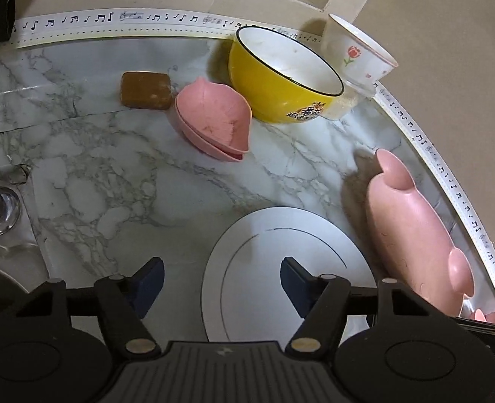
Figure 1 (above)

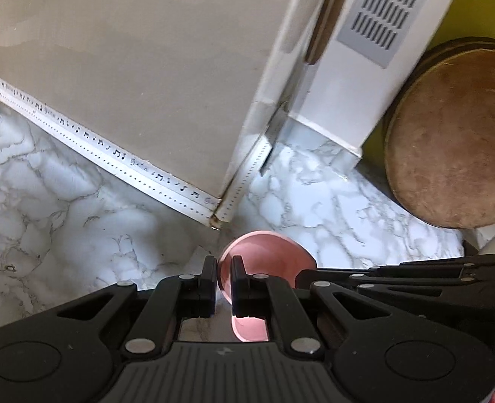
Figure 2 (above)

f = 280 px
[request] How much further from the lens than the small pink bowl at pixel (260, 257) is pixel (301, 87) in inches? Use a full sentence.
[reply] The extra depth of pixel (301, 87) over the small pink bowl at pixel (260, 257) is 5.2in.
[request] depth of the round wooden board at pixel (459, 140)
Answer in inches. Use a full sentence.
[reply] In camera coordinates, the round wooden board at pixel (459, 140) has a depth of 13.5in.
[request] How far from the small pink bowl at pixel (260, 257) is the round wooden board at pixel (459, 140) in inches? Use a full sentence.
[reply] As the crow flies, the round wooden board at pixel (459, 140) to the small pink bowl at pixel (260, 257) is 15.2in.
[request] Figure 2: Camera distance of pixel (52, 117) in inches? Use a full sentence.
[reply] Seen from the camera, pixel (52, 117) lies at a depth of 11.2in.
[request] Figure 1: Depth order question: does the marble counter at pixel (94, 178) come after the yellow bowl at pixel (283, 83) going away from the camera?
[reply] nope
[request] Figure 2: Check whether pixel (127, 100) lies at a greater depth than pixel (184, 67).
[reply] yep
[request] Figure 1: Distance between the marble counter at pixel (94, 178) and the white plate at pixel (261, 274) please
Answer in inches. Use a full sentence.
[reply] In the real scene, the marble counter at pixel (94, 178) and the white plate at pixel (261, 274) are separated by 5.6in, point to point.
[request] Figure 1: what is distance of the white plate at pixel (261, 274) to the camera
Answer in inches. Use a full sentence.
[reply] Seen from the camera, the white plate at pixel (261, 274) lies at a depth of 7.9in.
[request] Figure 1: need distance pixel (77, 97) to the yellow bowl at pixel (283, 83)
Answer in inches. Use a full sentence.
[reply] The yellow bowl at pixel (283, 83) lies at a distance from pixel (77, 97) of about 7.6in.
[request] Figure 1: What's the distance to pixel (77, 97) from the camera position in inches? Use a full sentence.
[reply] By my estimate, pixel (77, 97) is 8.6in from the camera.
